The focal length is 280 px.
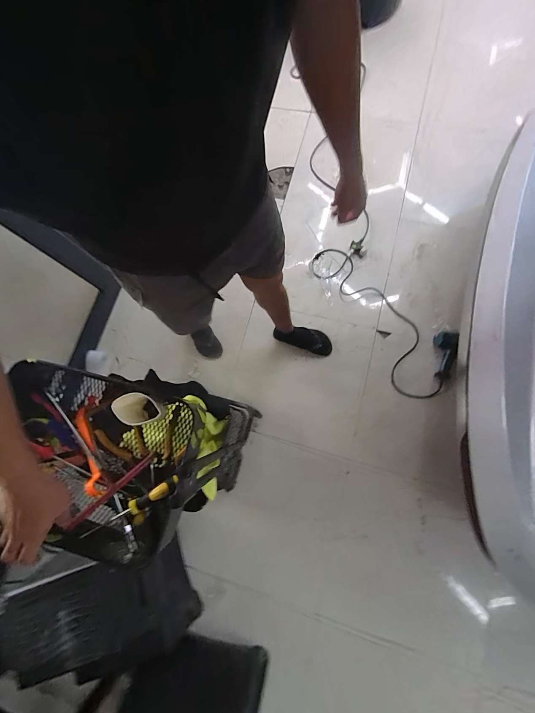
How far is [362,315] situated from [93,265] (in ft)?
4.065

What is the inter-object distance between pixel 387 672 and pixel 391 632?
138mm

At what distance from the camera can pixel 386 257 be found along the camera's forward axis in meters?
1.378

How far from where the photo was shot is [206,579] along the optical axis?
118.5cm

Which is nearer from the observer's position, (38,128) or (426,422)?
(38,128)

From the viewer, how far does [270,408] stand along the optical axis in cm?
127.9

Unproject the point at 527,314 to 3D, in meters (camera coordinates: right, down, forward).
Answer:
(0.675, -0.110, 0.723)

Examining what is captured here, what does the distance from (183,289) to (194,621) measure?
1.334 meters

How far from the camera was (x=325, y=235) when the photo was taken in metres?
1.439

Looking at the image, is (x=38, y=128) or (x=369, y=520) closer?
(x=38, y=128)

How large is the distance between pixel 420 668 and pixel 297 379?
118.3 centimetres

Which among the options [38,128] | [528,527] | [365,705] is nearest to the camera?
[38,128]

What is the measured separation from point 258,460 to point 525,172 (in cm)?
135.4

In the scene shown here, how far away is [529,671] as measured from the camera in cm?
112.3

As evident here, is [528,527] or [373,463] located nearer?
[528,527]

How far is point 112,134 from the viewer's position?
36.0 centimetres

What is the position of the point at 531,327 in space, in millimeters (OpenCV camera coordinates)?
(678, -74, 715)

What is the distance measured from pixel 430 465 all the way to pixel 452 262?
89.9 centimetres

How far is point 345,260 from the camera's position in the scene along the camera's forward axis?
4.516 feet

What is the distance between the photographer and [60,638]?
0.807 m

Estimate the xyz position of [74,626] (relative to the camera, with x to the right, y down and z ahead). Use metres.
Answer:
(-0.550, 0.769, 0.793)

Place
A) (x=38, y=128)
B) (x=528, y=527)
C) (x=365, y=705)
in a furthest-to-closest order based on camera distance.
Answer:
(x=365, y=705), (x=528, y=527), (x=38, y=128)

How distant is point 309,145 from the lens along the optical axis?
60.41 inches
